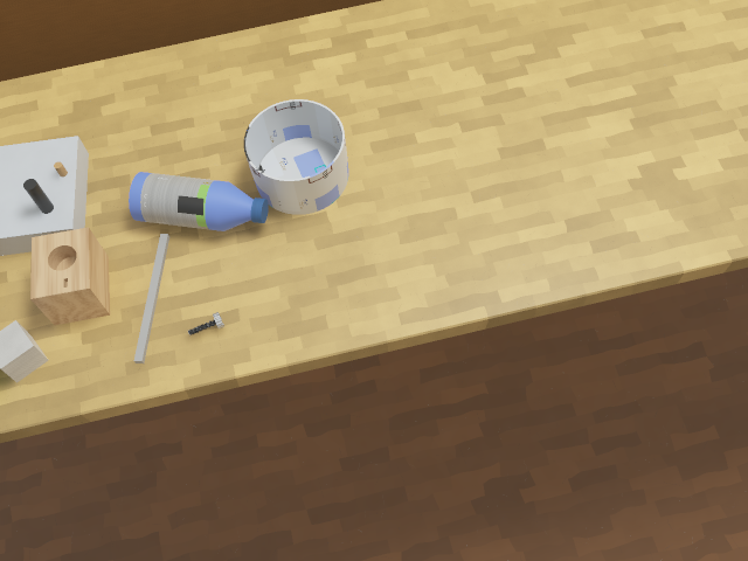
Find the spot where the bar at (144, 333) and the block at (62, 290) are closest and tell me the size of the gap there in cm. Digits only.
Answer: 4.3
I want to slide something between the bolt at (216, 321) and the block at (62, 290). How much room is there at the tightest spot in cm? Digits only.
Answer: 10.3
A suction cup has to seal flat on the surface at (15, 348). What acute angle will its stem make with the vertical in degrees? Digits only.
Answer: 1
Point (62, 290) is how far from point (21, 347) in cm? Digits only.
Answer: 7.9
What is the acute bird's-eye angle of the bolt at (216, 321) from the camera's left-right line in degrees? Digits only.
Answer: 24
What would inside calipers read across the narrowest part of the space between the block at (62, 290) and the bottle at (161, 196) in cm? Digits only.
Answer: 5.1
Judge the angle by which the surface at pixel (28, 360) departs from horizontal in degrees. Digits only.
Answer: 90
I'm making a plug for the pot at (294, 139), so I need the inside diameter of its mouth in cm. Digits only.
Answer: 11.8
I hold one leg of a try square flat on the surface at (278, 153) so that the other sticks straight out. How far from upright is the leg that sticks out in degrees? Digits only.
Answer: 1
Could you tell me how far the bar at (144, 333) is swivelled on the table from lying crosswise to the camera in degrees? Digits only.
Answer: 86
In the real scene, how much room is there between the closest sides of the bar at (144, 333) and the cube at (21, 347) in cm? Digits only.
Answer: 10.4
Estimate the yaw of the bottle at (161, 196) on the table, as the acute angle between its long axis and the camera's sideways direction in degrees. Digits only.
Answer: 10
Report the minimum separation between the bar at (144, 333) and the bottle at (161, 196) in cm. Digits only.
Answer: 1.1
